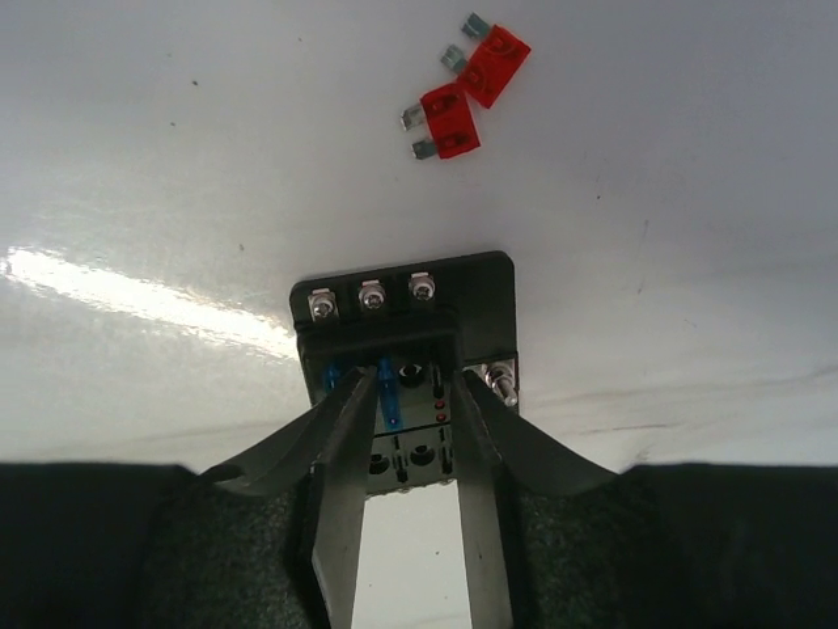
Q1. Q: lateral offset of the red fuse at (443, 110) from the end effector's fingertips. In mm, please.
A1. right: 11

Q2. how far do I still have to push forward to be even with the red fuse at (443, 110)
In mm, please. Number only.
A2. 54

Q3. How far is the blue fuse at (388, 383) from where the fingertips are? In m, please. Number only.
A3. 0.01

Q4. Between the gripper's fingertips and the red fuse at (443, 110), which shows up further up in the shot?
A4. the red fuse at (443, 110)

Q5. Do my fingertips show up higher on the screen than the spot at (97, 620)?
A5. yes

